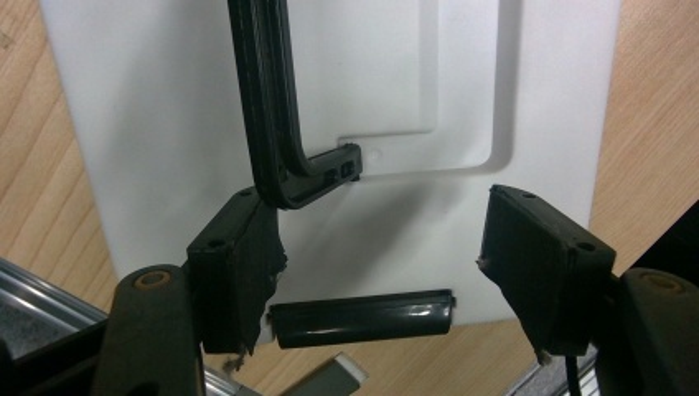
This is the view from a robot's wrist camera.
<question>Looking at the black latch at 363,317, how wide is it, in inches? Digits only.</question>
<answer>0.7</answer>
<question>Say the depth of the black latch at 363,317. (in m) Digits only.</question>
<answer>0.137</answer>
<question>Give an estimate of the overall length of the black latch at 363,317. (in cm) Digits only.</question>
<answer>7.0</answer>
